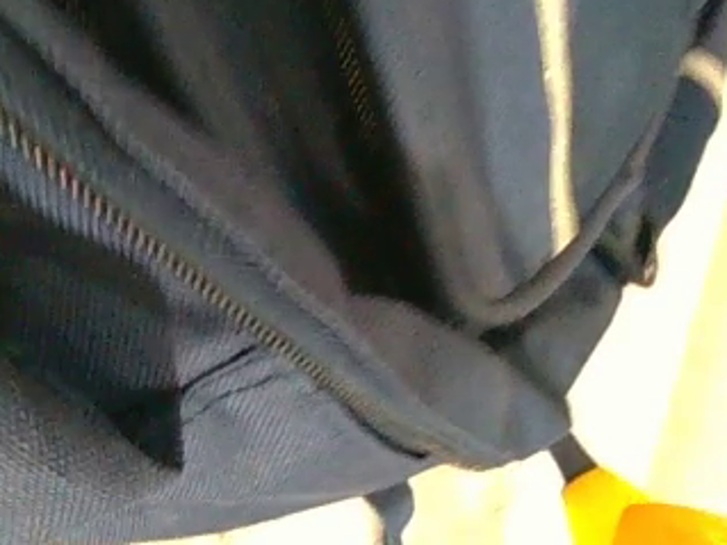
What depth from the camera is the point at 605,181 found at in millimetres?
216

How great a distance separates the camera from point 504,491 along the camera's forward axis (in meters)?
0.441

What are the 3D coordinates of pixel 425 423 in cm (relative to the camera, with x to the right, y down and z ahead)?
(0.9, 2.2, 13.3)

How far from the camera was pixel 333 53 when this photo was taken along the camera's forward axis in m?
0.129

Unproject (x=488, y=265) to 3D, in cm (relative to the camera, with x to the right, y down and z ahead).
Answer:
(2.2, -0.1, 16.9)

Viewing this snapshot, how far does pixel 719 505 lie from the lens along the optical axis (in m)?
0.751

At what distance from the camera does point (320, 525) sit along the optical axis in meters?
0.287

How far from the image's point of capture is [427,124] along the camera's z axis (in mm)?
140

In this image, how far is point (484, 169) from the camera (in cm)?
16.0

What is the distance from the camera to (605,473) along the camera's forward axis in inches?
10.18

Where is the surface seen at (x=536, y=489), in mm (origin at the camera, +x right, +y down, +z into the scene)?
(88, 113, 484)

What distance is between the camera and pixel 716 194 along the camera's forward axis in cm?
77.0
